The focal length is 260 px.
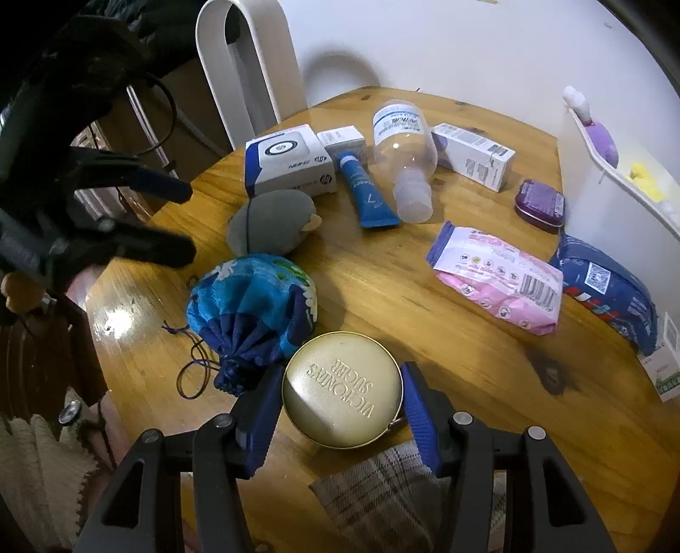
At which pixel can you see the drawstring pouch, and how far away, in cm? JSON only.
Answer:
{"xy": [251, 306], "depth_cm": 11.3}

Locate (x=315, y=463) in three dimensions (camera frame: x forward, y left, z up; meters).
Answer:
(0.114, 0.014, -0.085)

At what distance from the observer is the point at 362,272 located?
0.568ft

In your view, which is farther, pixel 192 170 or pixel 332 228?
pixel 192 170

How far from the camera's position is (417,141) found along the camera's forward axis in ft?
0.569

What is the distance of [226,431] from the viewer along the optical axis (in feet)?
0.221

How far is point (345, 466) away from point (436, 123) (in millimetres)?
412

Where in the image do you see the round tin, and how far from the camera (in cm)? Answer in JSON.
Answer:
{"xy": [342, 389], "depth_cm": 10.2}

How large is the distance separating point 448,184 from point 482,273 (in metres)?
0.122

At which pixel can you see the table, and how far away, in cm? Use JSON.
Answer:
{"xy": [425, 297], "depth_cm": 15.9}

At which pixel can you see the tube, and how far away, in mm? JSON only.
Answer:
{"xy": [367, 191], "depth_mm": 194}

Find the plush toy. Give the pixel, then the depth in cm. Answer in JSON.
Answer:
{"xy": [272, 221], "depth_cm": 17.2}

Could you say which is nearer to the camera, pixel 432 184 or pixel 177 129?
pixel 432 184

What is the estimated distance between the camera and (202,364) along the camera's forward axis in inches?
5.91

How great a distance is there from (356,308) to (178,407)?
13.5 centimetres

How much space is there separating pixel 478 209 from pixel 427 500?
211 mm

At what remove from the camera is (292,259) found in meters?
0.187

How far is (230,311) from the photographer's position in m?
0.111

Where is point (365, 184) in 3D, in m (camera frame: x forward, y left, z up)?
(0.198, -0.018, 0.090)

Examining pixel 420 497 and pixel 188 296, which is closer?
pixel 420 497

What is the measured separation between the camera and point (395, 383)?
0.104 metres

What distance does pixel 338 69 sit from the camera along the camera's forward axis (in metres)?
0.455

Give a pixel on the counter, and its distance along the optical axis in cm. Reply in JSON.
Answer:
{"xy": [446, 340], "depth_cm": 14.2}
